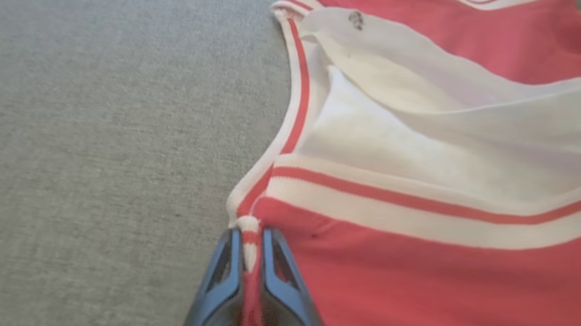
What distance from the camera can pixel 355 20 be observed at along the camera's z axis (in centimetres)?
16.9

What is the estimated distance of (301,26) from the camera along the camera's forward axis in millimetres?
174

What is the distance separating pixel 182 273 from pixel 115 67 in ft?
0.315

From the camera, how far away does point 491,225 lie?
12.2 cm

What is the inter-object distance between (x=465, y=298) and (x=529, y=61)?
141mm

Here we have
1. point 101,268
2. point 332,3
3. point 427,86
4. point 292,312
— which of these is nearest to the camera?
point 292,312

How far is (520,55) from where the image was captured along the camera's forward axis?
7.48 inches

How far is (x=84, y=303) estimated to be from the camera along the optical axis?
3.42 inches

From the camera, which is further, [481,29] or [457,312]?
[481,29]

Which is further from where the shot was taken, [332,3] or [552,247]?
[332,3]

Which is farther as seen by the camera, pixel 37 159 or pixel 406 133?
pixel 406 133

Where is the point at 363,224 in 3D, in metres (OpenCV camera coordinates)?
(0.023, 0.020, 0.113)

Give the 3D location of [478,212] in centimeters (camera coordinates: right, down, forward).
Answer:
(6.3, 1.7, 12.3)

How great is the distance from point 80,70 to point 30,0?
2.75 inches

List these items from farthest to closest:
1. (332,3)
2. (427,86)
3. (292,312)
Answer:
(332,3)
(427,86)
(292,312)

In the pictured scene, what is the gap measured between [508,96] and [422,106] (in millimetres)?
37

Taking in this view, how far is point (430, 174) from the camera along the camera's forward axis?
0.417 ft

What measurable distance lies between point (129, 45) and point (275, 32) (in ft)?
0.236

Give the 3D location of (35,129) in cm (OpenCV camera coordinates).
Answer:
(-9.2, -1.2, 11.6)

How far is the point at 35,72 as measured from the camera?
0.133 metres

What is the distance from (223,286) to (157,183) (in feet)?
0.163

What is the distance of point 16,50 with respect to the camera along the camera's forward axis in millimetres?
140

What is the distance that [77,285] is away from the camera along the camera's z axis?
0.089 meters
